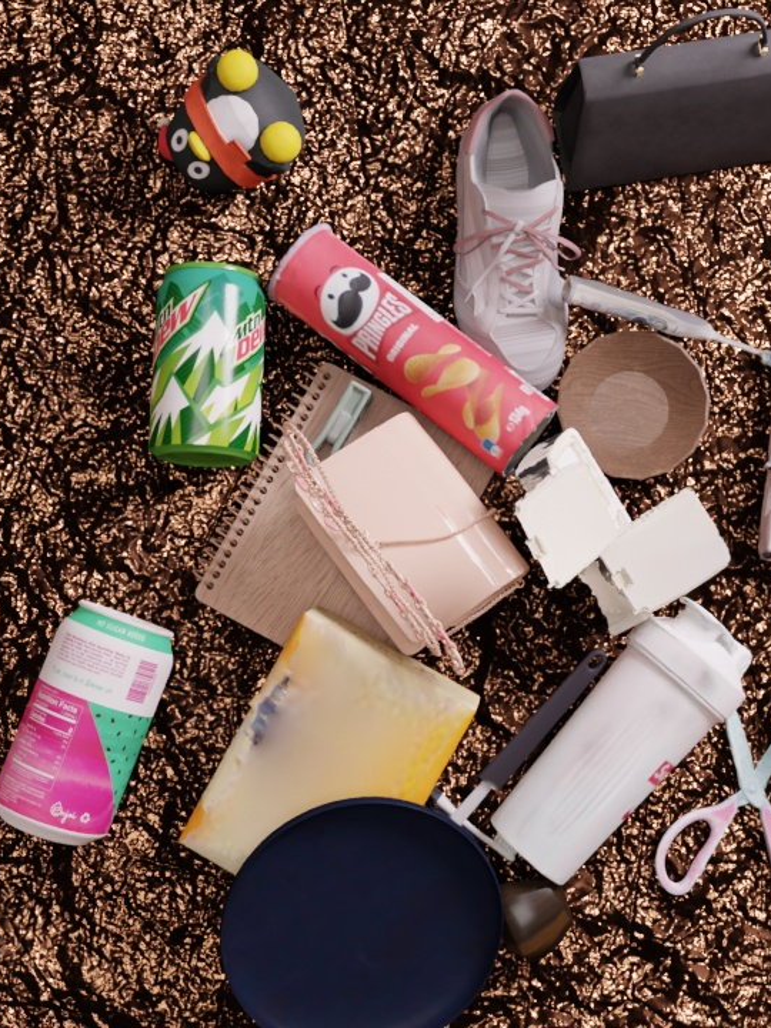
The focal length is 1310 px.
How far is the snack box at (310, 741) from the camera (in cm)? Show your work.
Endpoints: (364, 637), (233, 874)
True span: about 19.8 cm
Span in the image = sqrt((364 - 233)^2 + (874 - 637)^2) = 271 px
Depth = focal length * true span / span in the image = 1310 * 19.8 / 271 = 95.7 cm
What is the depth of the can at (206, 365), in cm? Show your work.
Endpoints: (215, 262), (205, 467)
True span: about 15.8 cm
Span in the image = sqrt((215 - 205)^2 + (467 - 262)^2) = 205 px
Depth = focal length * true span / span in the image = 1310 * 15.8 / 205 = 101.0 cm
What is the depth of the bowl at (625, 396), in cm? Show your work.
Endpoints: (558, 404), (709, 404)
True span: about 11.8 cm
Span in the image = 709 - 558 = 151 px
Depth = focal length * true span / span in the image = 1310 * 11.8 / 151 = 102.4 cm
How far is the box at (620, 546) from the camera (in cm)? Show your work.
Endpoints: (558, 434), (665, 605)
True span: about 13.9 cm
Span in the image = sqrt((665 - 558)^2 + (605 - 434)^2) = 202 px
Depth = focal length * true span / span in the image = 1310 * 13.9 / 202 = 90.1 cm
